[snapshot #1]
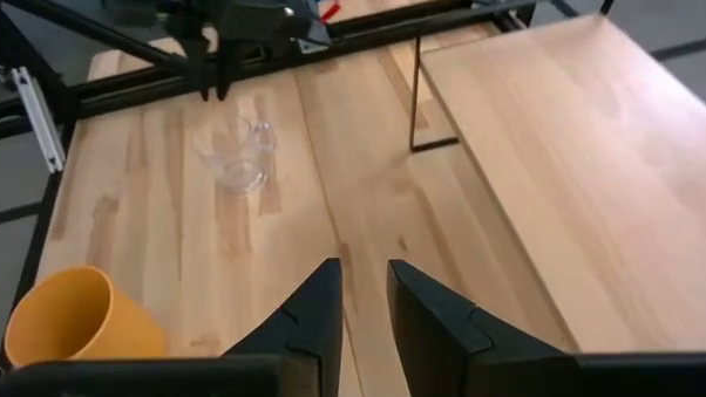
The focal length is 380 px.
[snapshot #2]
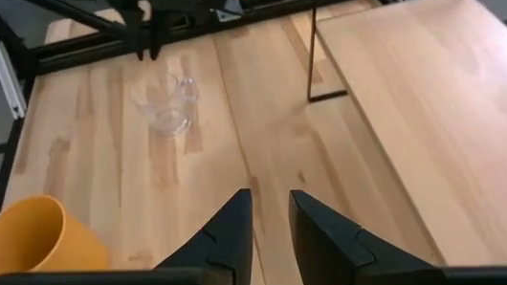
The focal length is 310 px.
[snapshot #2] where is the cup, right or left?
left
